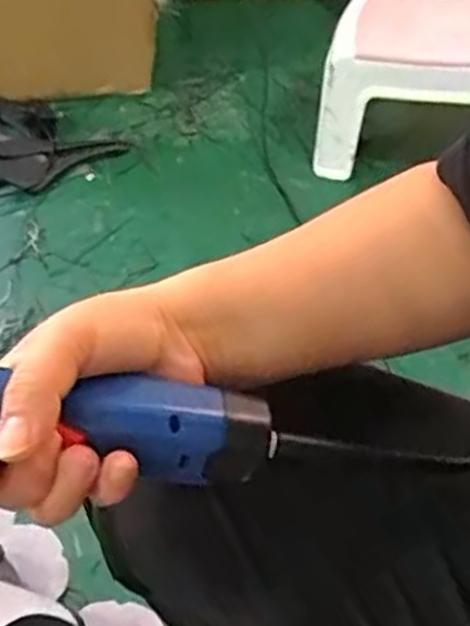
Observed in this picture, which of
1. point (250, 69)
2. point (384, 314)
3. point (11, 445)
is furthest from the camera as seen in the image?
point (250, 69)

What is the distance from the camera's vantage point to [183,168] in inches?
47.69

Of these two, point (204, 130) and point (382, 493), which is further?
point (204, 130)

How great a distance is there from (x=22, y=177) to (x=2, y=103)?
0.205 metres

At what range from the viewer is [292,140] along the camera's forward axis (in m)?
1.238

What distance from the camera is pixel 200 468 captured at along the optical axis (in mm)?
311

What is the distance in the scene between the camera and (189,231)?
1100 mm

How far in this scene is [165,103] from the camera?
1.320 metres

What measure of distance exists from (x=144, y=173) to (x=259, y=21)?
1.485ft

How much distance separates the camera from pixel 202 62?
54.11 inches

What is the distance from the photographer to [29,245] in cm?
109.5

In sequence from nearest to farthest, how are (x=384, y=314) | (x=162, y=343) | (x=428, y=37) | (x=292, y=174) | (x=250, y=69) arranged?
(x=162, y=343) < (x=384, y=314) < (x=428, y=37) < (x=292, y=174) < (x=250, y=69)

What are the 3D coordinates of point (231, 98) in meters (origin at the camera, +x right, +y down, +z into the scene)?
(-0.007, -0.386, 1.334)

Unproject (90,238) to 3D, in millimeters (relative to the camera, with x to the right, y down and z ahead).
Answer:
(-219, -113, 1112)

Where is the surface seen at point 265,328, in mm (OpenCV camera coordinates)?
(14, 7, 357)

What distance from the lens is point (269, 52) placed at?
138.2 centimetres

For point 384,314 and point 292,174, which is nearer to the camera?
point 384,314

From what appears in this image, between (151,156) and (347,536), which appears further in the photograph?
(151,156)

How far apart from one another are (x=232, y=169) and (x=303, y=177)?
4.42 inches

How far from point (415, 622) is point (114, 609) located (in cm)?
43.3

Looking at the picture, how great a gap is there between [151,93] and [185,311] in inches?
42.41

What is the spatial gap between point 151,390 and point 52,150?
100.2 centimetres

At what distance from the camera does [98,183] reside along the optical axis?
119.2 cm
